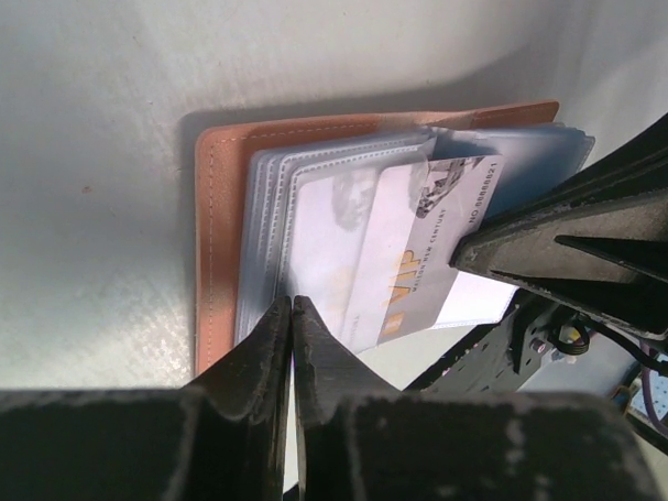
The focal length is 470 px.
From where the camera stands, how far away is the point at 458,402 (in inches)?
1.33

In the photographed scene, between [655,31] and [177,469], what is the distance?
31.2 cm

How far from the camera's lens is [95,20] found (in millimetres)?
92

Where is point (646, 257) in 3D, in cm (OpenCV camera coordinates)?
(11.0, 0.2, 17.7)

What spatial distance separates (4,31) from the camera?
0.274 ft

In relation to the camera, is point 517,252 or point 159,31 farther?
point 517,252

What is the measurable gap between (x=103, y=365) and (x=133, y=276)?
0.100ft

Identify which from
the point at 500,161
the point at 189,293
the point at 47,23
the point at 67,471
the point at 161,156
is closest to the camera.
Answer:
the point at 67,471

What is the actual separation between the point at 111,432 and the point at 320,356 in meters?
0.07

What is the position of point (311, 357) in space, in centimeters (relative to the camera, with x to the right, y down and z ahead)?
(-0.4, 2.1, 9.2)

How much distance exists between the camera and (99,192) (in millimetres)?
110

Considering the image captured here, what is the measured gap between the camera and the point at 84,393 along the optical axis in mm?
32

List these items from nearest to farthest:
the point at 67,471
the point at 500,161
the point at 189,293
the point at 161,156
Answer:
1. the point at 67,471
2. the point at 161,156
3. the point at 189,293
4. the point at 500,161

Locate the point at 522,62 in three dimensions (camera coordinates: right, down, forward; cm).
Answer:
(7.5, -7.5, 19.4)

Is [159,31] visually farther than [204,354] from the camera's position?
No

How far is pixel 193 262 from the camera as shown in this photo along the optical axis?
138 millimetres

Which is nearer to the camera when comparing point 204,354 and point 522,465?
point 522,465

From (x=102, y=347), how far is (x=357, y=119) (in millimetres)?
102

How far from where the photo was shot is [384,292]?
0.593 ft

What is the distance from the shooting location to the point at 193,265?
0.14m

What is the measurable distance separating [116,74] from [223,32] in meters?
0.03

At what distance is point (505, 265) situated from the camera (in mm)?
186

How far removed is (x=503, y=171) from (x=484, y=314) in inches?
3.06
